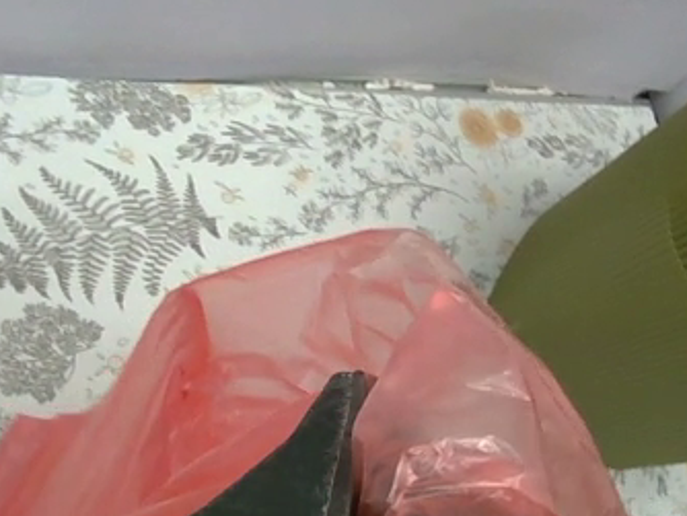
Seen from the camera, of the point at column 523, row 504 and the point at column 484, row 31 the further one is the point at column 484, row 31.
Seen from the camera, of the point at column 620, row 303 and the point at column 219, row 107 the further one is the point at column 219, row 107.
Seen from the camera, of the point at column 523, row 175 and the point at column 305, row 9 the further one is the point at column 523, row 175.
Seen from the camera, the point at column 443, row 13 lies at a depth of 64 centimeters.
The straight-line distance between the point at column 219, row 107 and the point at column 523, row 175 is 28 centimeters.
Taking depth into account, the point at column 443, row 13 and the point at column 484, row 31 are 5 centimeters apart.
